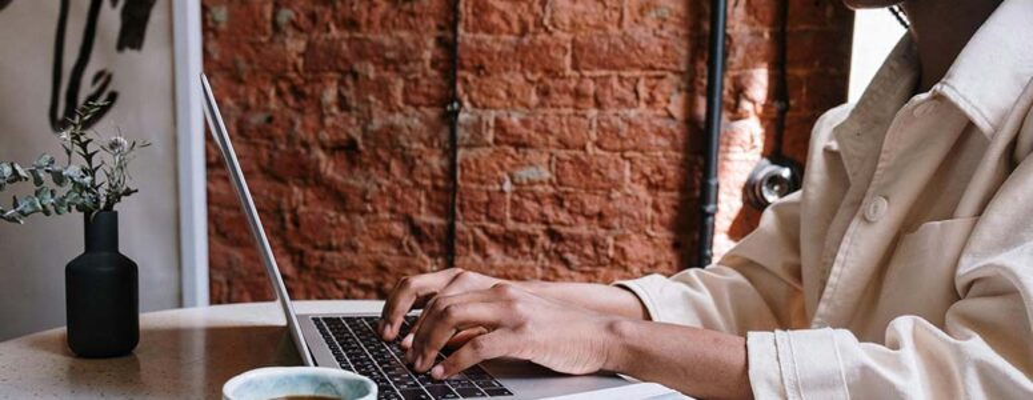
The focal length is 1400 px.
**Question:** Let me check the distance from the silver laptop lid at pixel (252, 218) to the black vase at pixel (101, 294). Answer in a sentence.
**Answer:** From the silver laptop lid at pixel (252, 218) to the black vase at pixel (101, 294) it is 144 mm.

**Question:** How wide is the black vase where the fingers would close on it? Answer in a sentence.
**Answer:** The breadth of the black vase is about 55 mm.

**Question:** For this image, determine the depth of the silver laptop lid. Answer in a sentence.
**Answer:** The range from the camera to the silver laptop lid is 1011 mm.

**Question:** Checking: how far is the black vase from my camera right now? Answer in a sentence.
**Answer:** As far as I can tell, the black vase is 1058 mm from the camera.

**Question:** In the real world, how long is the black vase? Answer in a sentence.
**Answer:** Taking its longest dimension, the black vase measures about 110 mm.

